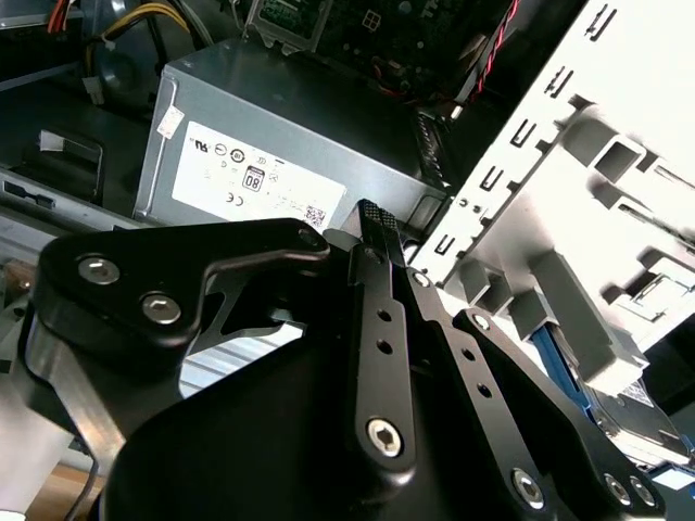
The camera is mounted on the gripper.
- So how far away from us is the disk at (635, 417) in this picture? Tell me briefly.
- Its depth is about 33.4 cm.
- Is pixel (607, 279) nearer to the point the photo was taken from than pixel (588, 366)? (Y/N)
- N
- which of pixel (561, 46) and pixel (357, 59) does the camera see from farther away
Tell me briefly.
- Probably pixel (357, 59).
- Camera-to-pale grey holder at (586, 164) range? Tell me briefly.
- Somewhere near 31.2 cm.
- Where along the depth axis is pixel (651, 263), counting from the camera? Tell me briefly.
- Its depth is about 38.6 cm.
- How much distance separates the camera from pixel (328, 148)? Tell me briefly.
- 19.7 cm or so.
